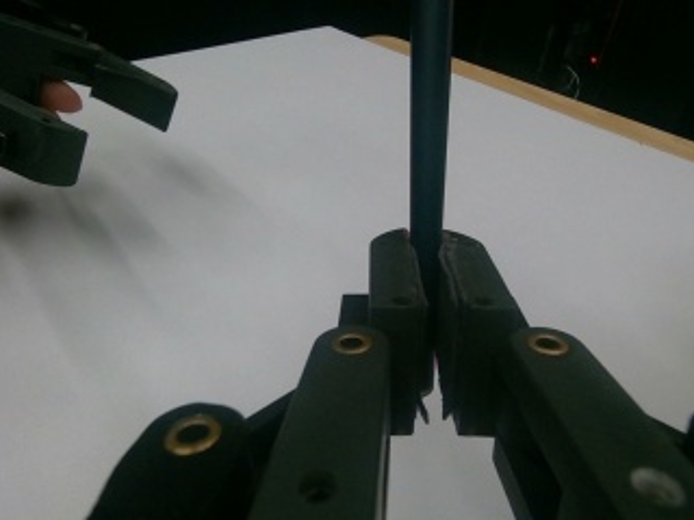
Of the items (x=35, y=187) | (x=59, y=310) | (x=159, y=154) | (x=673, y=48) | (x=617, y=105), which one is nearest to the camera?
(x=59, y=310)

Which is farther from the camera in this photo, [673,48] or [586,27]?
[586,27]

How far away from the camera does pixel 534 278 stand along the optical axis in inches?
9.16

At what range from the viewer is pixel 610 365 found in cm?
18.9

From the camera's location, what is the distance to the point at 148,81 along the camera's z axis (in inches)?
9.62

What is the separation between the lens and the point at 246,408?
177 millimetres

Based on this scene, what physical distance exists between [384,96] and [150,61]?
22.6 cm

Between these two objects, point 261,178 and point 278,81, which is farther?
point 278,81

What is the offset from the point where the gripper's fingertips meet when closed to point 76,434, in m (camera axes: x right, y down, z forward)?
(-0.111, 0.054, 0.059)

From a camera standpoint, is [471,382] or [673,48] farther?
[673,48]

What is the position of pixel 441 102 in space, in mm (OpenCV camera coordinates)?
(16, -26, 76)

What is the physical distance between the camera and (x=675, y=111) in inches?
54.96

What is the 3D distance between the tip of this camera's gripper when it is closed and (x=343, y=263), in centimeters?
13.1

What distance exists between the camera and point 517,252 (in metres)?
0.249

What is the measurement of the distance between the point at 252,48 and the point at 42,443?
441mm

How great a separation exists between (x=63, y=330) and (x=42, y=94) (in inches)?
4.49

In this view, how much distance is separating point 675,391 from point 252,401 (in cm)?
16.8

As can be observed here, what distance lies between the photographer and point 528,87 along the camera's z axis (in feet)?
1.664

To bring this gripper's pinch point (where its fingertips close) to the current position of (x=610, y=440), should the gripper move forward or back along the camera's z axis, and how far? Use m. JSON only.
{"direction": "back", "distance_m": 0.065}

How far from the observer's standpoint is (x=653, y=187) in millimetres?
306

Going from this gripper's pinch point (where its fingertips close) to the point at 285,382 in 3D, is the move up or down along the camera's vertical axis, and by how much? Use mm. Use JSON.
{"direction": "down", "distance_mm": 41}

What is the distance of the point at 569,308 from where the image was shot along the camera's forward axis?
0.216 m

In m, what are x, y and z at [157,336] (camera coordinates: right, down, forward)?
(-0.079, 0.032, 0.203)

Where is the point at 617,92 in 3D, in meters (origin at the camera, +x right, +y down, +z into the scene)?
(0.977, -0.609, 1.621)

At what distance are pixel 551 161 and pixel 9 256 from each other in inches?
13.10

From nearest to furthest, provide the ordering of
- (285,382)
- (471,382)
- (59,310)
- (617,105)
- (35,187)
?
1. (471,382)
2. (285,382)
3. (59,310)
4. (35,187)
5. (617,105)

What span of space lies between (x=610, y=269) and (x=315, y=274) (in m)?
0.154
